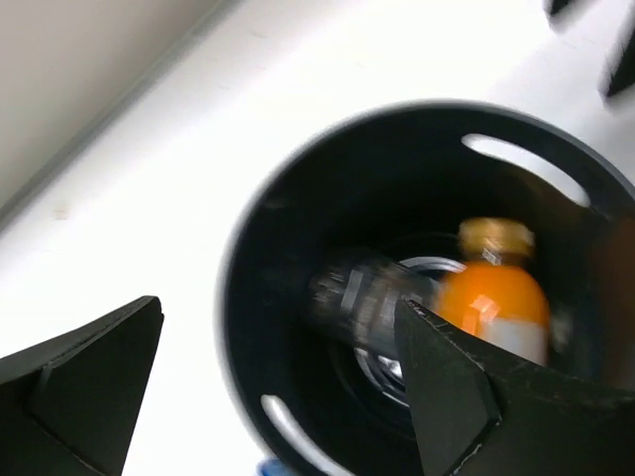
(1) The orange bottle sideways from the fingers: how far? Tell me briefly.
Solution: 12 cm to the right, roughly.
(2) What is the projected distance from the fingertips to the orange bottle along the approach direction? Tell me briefly.
Solution: 5 cm.
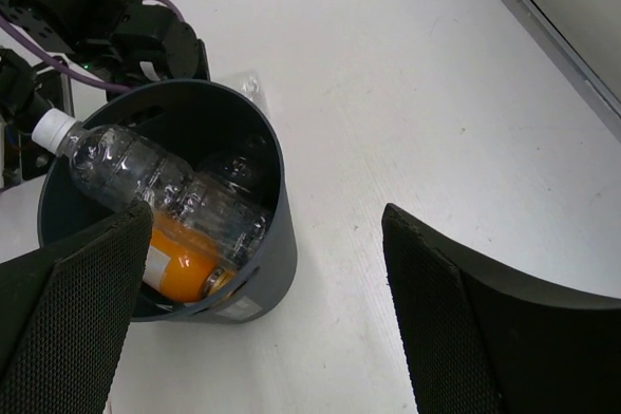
(3) The white cap sideways from the fingers: how far? Tell me briefly.
Solution: 17 cm to the left, roughly.
(4) What is the projected distance from the fingertips to the white cap along the approach direction? Tell me briefly.
Solution: 14 cm.
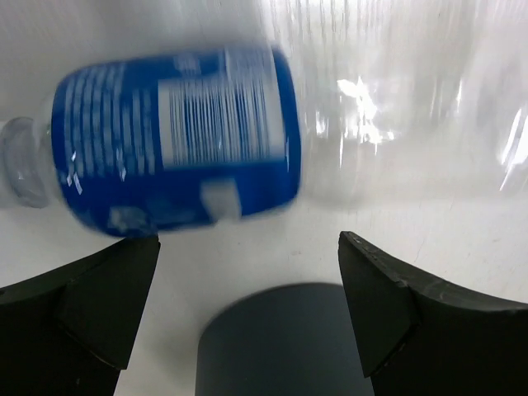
(5) The bottle located at column 153, row 144 sideways from the fingers: how far? Tell me briefly.
Solution: 2 cm to the left, roughly.
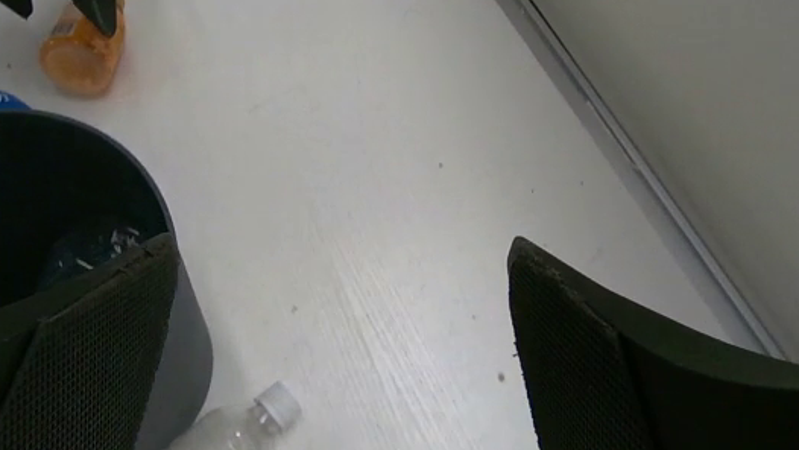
(6) The white cap located at column 280, row 403 sideways from the fingers: how far? Tell me briefly.
Solution: 6 cm to the left, roughly.
